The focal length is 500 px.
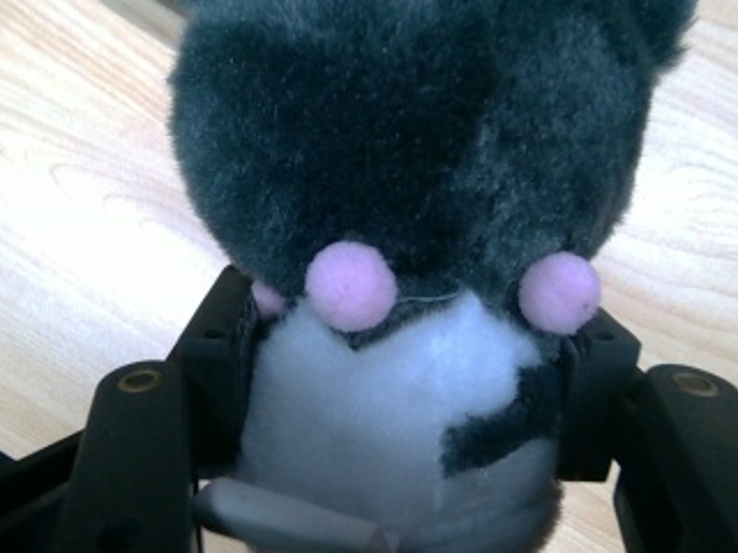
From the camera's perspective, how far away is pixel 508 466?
0.241 feet

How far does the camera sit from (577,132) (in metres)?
0.067

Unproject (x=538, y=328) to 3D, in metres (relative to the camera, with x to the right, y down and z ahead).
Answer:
(0.025, 0.008, 0.076)

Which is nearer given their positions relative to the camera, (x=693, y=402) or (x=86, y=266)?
(x=693, y=402)

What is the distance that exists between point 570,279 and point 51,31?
26.4 centimetres

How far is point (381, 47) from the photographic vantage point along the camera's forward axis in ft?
0.201

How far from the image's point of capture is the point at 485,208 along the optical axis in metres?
0.069

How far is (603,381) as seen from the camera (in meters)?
0.078

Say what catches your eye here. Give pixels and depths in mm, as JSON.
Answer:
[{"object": "grey-and-white plush toy", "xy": [411, 231], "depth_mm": 70}]

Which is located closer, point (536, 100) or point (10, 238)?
point (536, 100)

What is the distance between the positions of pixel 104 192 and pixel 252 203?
198 mm

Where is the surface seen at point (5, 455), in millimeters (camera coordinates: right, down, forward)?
(-183, 90, 242)

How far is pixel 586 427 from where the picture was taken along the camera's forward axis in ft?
0.263

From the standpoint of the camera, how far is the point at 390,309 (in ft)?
0.241

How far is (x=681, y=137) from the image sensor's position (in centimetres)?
23.4

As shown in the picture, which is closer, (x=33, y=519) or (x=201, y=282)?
(x=33, y=519)

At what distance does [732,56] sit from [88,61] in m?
0.295
